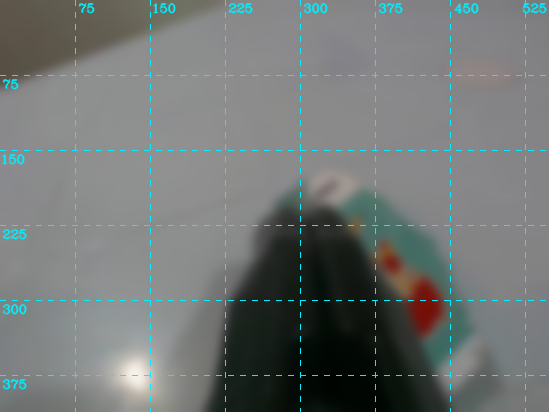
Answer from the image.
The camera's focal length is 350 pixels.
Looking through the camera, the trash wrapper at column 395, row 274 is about 10.9 centimetres away.
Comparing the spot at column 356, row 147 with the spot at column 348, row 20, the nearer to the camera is the spot at column 356, row 147.
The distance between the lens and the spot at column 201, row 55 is 33.9 centimetres.
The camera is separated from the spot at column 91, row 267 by 13.7 centimetres.
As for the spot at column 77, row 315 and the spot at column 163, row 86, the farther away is the spot at column 163, row 86.
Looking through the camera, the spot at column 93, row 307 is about 12.3 centimetres away.
